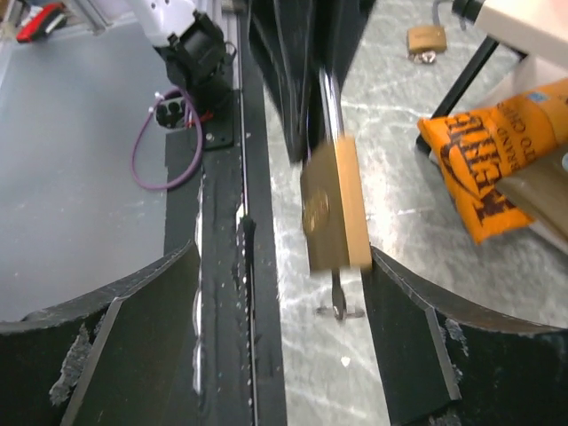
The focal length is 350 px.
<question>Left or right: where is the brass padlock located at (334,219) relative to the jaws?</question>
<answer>For the brass padlock located at (334,219), it's right.</answer>
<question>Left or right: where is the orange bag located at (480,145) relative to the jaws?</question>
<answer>For the orange bag located at (480,145), it's right.</answer>
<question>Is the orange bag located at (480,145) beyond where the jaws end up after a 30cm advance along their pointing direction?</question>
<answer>No.</answer>
